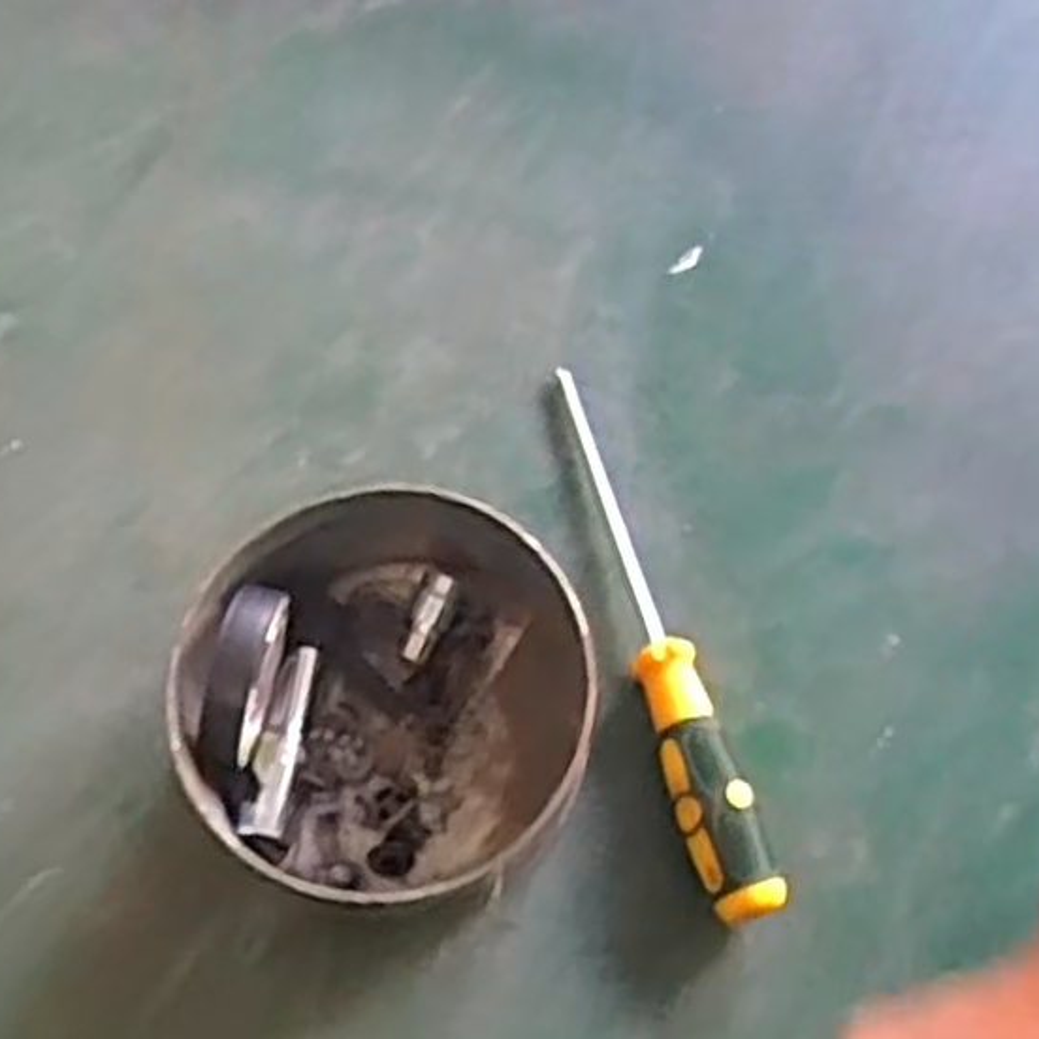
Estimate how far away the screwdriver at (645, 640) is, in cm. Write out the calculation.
Edges: (556, 370), (755, 918)
Actual size parallel to the image plane ≈ 24.0 cm
Apparent size = √((755 - 556)² + (918 - 370)²) = 583 px
Focal length ≈ 1380 px
Distance from the camera = focal length · actual size / apparent size = 1380 · 24.0 / 583 = 56.8 cm
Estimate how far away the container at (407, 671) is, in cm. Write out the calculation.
Edges: (163, 699), (599, 699)
Actual size parallel to the image plane ≈ 16.7 cm
Apparent size = 599 - 163 = 436 px
Distance from the camera = focal length · actual size / apparent size = 1380 · 16.7 / 436 = 52.9 cm
